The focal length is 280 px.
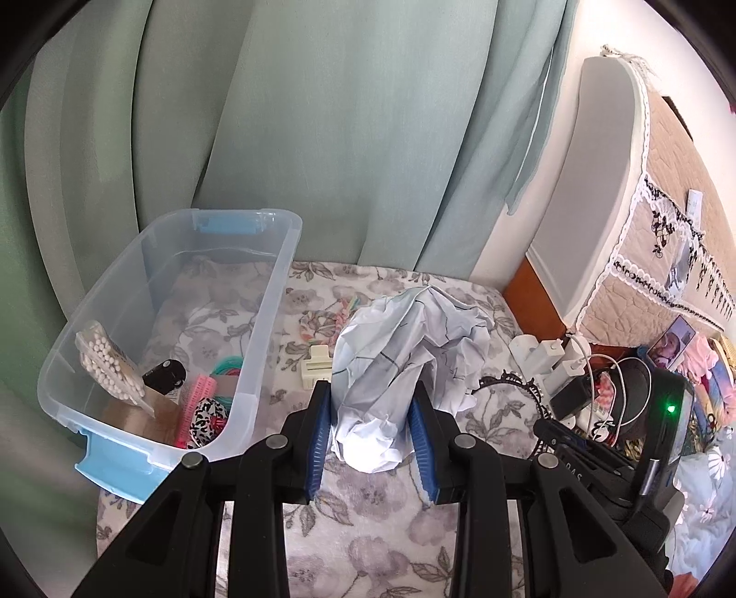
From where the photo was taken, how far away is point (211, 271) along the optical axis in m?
0.370

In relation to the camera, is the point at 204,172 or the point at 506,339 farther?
the point at 506,339

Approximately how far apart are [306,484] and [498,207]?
1.679ft

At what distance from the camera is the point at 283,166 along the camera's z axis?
0.342 metres

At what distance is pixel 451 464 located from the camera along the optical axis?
2.79 inches

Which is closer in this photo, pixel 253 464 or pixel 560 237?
pixel 253 464

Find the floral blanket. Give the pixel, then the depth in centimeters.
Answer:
(369, 542), 21.3 centimeters

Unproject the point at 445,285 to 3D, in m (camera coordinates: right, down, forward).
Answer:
(0.153, -0.058, 0.539)

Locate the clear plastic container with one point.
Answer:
(258, 331)

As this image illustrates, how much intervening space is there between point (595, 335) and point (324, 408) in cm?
50.7

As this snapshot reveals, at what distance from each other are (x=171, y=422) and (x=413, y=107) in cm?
45.5

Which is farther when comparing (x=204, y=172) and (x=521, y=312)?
(x=521, y=312)

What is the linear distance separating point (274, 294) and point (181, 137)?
290 millimetres

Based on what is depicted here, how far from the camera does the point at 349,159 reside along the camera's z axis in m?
0.359

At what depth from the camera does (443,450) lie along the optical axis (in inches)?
2.98

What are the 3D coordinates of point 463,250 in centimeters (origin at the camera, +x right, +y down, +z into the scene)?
(18.2, -12.3, 50.5)

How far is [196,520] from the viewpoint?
0.045 meters

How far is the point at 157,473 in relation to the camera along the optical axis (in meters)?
0.123

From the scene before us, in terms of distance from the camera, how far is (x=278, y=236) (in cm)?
33.1
